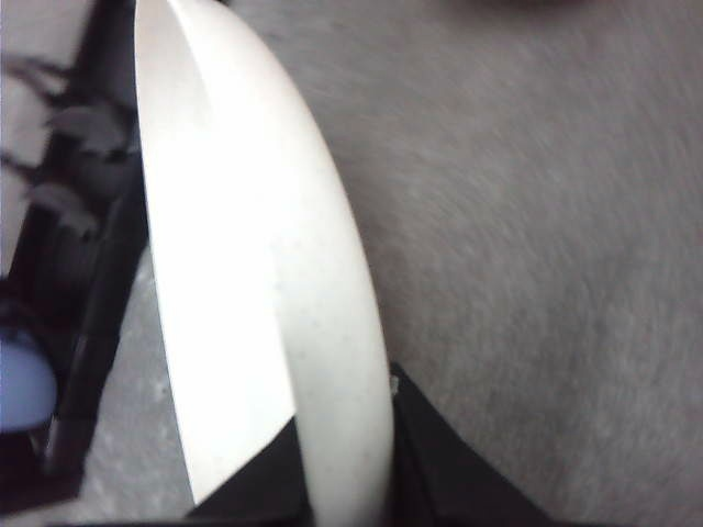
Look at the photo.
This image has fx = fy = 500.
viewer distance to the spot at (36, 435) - 28 cm
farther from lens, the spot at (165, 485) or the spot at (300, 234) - The spot at (165, 485)
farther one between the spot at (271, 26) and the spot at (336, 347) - The spot at (271, 26)
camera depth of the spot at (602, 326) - 16 cm
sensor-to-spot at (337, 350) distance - 7 cm
